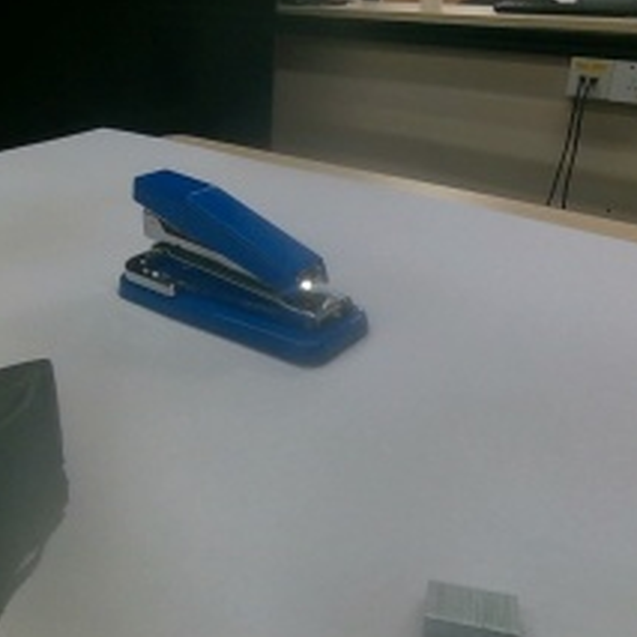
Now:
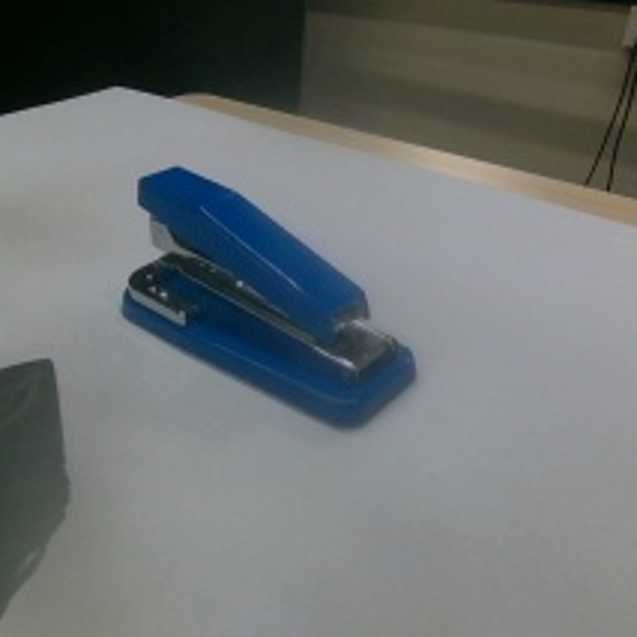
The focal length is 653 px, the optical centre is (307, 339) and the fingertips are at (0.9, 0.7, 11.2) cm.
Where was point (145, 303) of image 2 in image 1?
[139, 282]
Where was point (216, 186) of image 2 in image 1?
[199, 182]
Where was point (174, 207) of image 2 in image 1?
[165, 199]
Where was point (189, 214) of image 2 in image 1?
[177, 203]
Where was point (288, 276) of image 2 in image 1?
[260, 246]
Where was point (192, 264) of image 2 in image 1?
[180, 249]
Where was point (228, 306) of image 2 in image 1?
[210, 278]
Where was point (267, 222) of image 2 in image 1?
[243, 208]
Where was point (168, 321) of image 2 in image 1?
[159, 294]
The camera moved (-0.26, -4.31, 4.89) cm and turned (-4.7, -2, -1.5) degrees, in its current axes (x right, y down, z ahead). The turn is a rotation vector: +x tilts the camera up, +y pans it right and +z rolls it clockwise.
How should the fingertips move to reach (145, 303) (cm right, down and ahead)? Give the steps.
Match in image 1: (139, 282)
Lens distortion: small
Corrected for the turn = (139, 282) rotated by (4.7, 2, 1.5) degrees = (164, 224)
Parallax in y = 224 - 303 = -79 px
Pixels from centre = 224 - 339 = -115 px
Depth = (focal length * move down - pixels from centre * move ahead) / parallax = (653 * (-4.31) - (-115) * 4.89) / (-79) = (-2814.43 - (-562.35)) / (-79) = -2252.08 / (-79) = 28.5 cm
Right of the camera = (x - centre x) * depth / focal length = (145 - 307) * 28.5 / 653 = -7.1 cm
Down from the camera = (y - centre y) * depth / focal length = (303 - 339) * 28.5 / 653 = -1.6 cm
From the fingertips = (right, down, depth) - fingertips = (-7.1, -1.6, 28.5) - (0.9, 0.7, 11.2) = (-8.0, -2.3, 17.3) cm
Is that point where the fingertips would close? no
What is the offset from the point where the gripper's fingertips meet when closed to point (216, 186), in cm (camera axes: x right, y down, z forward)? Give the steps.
Match in image 1: (199, 182)
Lens distortion: small
Corrected for the turn = (199, 182) rotated by (4.7, 2, 1.5) degrees = (225, 122)
Parallax in y = 122 - 186 = -64 px
Pixels from centre = 122 - 339 = -217 px
Depth = (focal length * move down - pixels from centre * move ahead) / parallax = (653 * (-4.31) - (-217) * 4.89) / (-64) = (-2814.43 - (-1061.13)) / (-64) = -1753.3 / (-64) = 27.4 cm
Right of the camera = (x - centre x) * depth / focal length = (216 - 307) * 27.4 / 653 = -3.8 cm
Down from the camera = (y - centre y) * depth / focal length = (186 - 339) * 27.4 / 653 = -6.4 cm
From the fingertips = (right, down, depth) - fingertips = (-3.8, -6.4, 27.4) - (0.9, 0.7, 11.2) = (-4.7, -7.1, 16.2) cm
Is that point where the fingertips would close? no
